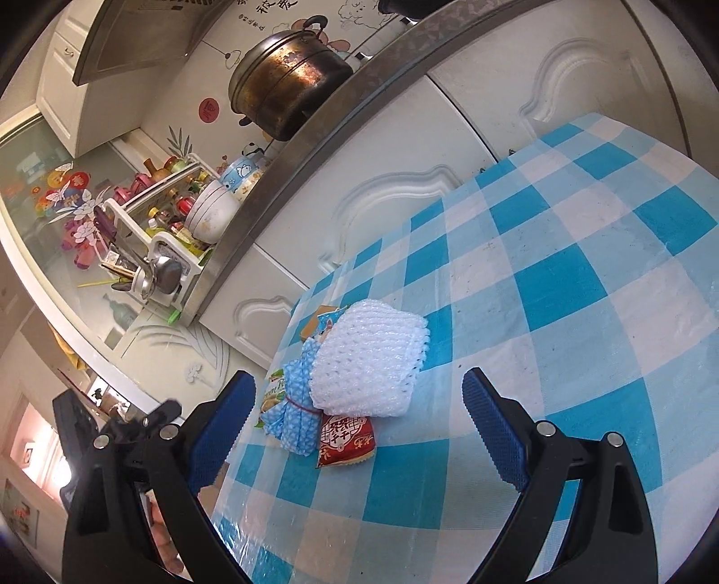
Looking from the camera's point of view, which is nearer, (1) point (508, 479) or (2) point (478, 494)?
(1) point (508, 479)

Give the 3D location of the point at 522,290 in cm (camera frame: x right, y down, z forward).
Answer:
(11.1, -0.5, 16.9)

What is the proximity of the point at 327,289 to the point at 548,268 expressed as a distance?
0.35 m

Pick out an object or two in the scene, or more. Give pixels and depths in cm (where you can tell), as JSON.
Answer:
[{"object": "white foam net", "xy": [369, 360]}, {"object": "red sachet", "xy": [346, 440], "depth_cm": 17.3}, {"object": "blue tied bag", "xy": [292, 404], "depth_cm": 20.5}]

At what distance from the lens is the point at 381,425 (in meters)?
0.18

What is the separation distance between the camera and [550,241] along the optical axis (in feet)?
0.56

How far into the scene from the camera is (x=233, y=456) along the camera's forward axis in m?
0.31

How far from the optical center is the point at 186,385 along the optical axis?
2.242 feet

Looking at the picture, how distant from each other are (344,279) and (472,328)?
10.77 inches

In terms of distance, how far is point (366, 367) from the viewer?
0.17 meters

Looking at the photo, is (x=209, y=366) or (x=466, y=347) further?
(x=209, y=366)

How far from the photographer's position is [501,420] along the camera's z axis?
76mm

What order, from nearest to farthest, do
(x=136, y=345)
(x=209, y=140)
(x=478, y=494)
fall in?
(x=478, y=494) < (x=136, y=345) < (x=209, y=140)

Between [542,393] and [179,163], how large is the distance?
1.07 m

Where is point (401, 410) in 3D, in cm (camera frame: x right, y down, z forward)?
(2.6, 7.6, 17.4)

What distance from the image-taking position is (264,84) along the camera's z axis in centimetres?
40.5

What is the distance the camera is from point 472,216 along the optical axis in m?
0.28

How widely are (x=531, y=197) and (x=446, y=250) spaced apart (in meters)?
0.10
